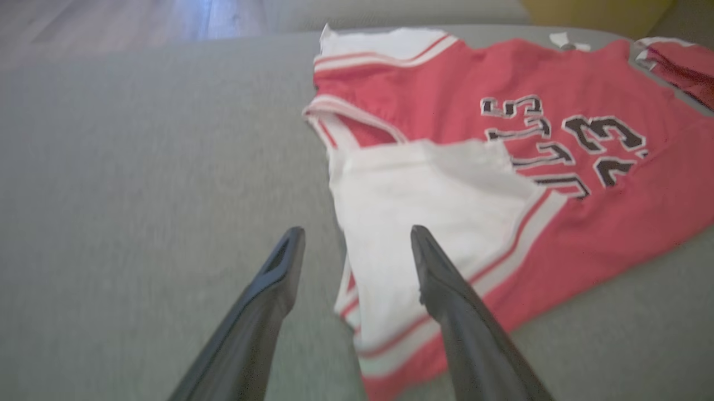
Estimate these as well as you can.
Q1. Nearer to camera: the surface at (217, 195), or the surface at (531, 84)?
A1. the surface at (217, 195)

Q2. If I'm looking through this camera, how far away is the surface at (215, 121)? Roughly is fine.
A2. 20 cm

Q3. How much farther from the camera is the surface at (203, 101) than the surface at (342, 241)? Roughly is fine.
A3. 6 cm

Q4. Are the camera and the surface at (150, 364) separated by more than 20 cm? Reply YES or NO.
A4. NO

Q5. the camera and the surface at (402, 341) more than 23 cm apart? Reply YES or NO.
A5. NO

